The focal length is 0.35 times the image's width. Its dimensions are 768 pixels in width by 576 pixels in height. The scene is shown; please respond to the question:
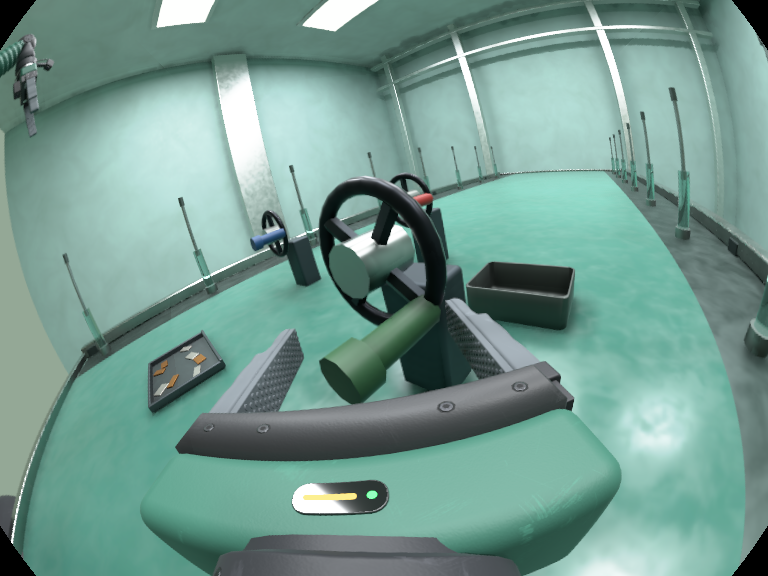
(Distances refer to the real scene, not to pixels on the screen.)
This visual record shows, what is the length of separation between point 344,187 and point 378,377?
0.361ft

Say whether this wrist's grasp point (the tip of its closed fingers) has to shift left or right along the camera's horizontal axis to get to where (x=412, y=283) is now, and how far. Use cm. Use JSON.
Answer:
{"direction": "right", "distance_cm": 2.5}

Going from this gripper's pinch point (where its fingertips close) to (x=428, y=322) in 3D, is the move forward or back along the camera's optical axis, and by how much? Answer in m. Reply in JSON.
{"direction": "back", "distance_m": 0.038}

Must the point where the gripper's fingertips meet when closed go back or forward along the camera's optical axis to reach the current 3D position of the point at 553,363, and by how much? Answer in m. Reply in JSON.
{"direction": "forward", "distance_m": 0.036}

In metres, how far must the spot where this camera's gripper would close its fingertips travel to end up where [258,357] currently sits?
0.077

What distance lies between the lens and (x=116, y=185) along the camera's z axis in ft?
4.905

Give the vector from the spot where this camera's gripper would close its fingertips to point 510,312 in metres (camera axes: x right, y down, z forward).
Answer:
(0.156, -0.001, 0.111)

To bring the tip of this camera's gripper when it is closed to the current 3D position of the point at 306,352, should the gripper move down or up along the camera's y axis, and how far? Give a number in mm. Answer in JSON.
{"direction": "down", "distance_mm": 57}

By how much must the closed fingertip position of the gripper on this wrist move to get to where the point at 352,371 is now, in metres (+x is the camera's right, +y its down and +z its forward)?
(-0.005, 0.005, -0.075)

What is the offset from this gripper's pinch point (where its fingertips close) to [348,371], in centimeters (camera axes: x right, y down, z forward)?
(-0.6, 0.5, -7.6)

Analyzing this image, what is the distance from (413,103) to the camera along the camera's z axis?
3.514 meters

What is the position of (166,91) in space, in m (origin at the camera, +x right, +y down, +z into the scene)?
(-2.203, -1.990, 1.598)

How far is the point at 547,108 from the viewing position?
2.377m

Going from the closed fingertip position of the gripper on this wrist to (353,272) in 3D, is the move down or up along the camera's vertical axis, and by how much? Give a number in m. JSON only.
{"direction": "up", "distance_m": 0.039}

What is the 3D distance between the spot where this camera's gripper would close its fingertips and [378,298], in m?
0.272

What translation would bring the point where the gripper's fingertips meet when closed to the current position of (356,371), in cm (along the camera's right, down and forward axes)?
(-0.3, 0.5, -7.5)

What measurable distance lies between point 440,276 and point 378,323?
0.070 meters

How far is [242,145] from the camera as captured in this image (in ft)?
7.494

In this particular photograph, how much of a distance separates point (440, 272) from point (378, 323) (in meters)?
0.071

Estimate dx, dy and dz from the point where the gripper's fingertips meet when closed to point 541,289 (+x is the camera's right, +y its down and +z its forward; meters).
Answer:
(0.229, -0.027, 0.155)
